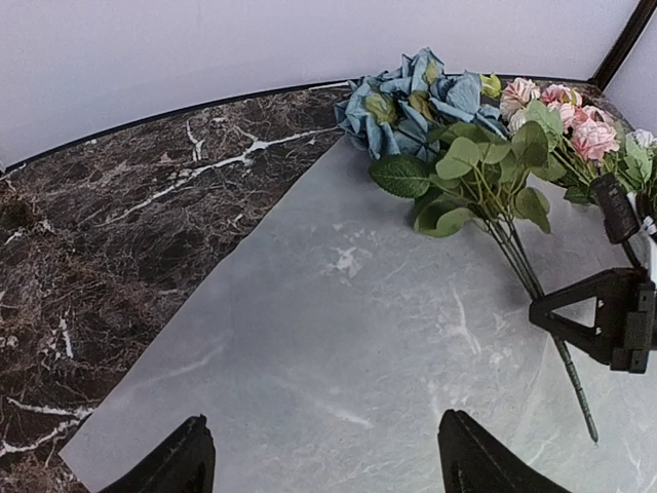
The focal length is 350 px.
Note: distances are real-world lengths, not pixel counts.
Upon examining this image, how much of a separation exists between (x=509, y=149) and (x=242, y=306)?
9.97 inches

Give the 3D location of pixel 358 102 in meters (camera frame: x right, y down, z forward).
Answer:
(0.033, -0.124, 0.282)

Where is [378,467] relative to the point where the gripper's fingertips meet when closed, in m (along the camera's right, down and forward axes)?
(0.041, 0.111, 0.134)

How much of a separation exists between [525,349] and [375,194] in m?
0.209

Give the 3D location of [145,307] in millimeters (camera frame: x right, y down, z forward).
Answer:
(-149, 51, 273)

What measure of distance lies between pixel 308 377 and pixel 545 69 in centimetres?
69.9

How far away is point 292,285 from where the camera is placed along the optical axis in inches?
11.56

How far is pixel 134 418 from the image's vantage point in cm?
22.7

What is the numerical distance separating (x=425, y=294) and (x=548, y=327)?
0.374 feet

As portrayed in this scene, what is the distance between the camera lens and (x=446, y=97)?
0.272 m

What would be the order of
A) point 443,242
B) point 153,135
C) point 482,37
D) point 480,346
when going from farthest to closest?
point 482,37, point 153,135, point 443,242, point 480,346

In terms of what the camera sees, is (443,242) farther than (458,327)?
Yes

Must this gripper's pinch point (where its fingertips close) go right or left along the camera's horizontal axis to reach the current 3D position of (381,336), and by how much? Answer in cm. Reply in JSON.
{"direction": "right", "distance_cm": 4.8}

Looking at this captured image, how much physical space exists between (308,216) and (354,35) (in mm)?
260

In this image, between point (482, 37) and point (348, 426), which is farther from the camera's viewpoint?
point (482, 37)

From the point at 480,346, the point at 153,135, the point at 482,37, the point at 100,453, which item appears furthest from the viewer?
the point at 482,37

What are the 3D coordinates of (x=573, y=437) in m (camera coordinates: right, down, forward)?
(0.236, 0.176, 0.235)

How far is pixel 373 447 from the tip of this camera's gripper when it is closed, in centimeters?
17.5

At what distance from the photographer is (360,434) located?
23.8 cm

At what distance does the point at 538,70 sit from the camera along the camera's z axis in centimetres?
53.3

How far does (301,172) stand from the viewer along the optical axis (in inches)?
13.88

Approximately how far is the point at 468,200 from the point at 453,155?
0.158 ft

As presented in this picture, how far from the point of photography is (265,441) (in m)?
0.232

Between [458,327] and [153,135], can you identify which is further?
[153,135]

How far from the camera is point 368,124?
0.280 meters

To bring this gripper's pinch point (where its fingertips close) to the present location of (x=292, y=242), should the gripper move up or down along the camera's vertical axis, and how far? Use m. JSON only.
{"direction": "up", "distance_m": 0.058}

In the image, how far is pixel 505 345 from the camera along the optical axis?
278 mm
